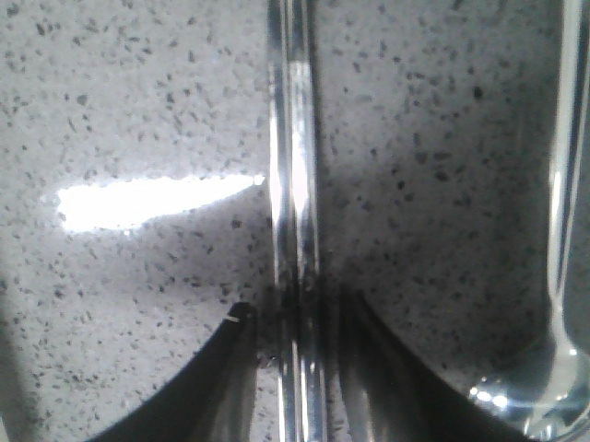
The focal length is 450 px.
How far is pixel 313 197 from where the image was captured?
0.12 metres

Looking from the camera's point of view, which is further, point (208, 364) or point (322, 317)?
point (322, 317)

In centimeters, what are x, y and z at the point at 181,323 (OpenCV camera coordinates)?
(-3.1, 3.2, 12.8)

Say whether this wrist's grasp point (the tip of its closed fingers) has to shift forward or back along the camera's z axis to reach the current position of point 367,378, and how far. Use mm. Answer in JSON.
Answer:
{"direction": "back", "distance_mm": 31}

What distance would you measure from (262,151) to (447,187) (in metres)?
0.05

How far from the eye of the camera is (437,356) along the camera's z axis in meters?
0.13

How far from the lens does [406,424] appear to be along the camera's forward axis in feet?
0.21

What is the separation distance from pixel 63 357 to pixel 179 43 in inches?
3.73

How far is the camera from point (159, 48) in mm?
108

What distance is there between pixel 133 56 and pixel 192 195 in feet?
0.12

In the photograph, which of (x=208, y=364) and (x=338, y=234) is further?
(x=338, y=234)

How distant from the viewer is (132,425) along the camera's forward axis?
0.214ft

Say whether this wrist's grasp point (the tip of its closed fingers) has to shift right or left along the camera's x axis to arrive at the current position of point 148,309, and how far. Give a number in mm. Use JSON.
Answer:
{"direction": "left", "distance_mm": 43}

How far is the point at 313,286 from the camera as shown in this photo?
0.12 meters

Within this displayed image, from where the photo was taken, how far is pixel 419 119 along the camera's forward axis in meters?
0.11

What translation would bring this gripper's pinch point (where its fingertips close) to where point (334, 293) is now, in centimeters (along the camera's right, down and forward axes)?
(0.8, -1.0, 0.6)

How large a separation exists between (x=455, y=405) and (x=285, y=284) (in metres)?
0.06

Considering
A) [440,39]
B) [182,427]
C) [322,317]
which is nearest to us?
[182,427]

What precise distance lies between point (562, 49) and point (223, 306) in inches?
4.09

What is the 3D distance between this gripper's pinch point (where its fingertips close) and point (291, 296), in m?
0.01

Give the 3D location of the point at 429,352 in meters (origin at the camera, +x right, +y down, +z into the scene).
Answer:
(0.038, 0.039, 0.126)

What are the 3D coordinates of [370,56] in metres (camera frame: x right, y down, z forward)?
(0.018, -0.036, 0.105)

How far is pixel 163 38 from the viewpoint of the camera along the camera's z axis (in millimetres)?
107

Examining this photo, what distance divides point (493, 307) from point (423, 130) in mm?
51

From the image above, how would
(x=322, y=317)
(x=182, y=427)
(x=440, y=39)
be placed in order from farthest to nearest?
(x=322, y=317) > (x=440, y=39) > (x=182, y=427)

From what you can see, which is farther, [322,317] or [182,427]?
[322,317]

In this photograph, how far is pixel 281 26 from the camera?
104mm
